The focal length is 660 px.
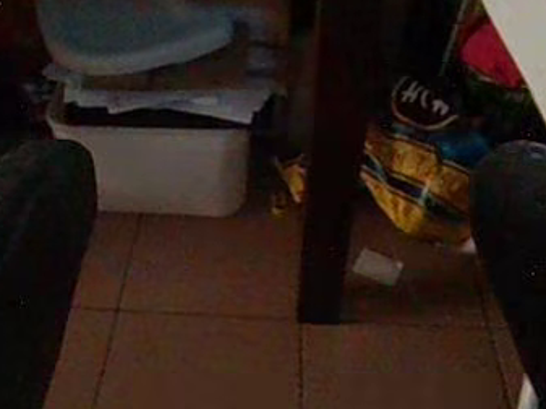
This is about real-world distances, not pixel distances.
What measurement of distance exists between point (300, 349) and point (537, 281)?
0.856 meters

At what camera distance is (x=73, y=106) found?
922 millimetres

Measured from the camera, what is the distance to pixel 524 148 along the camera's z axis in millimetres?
101

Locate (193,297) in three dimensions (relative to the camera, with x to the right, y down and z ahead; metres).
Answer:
(-0.117, 0.134, 0.969)

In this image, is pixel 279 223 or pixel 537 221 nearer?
pixel 537 221

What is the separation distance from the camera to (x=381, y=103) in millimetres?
935

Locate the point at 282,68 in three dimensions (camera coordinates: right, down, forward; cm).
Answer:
(1.3, -19.1, 92.1)

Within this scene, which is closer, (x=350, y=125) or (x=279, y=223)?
(x=350, y=125)

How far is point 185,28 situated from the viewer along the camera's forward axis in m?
0.926

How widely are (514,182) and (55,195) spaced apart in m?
0.062

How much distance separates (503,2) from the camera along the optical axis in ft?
0.942

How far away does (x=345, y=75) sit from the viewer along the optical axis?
0.622 m

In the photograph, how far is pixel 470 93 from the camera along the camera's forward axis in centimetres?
94.1

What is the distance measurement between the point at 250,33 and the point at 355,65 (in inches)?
15.07

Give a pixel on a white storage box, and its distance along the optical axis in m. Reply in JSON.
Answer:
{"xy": [148, 158], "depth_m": 0.969}

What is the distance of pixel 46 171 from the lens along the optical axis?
8.4 cm

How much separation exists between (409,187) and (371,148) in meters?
0.075

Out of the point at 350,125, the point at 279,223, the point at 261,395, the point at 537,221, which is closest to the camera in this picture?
the point at 537,221
